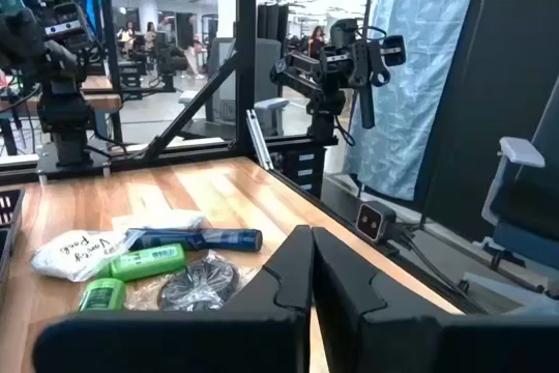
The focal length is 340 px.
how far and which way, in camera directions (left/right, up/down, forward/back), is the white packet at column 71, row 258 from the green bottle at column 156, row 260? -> 9.5 centimeters to the left, 0.4 centimeters up and 0.9 centimeters back
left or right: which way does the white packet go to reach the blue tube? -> right
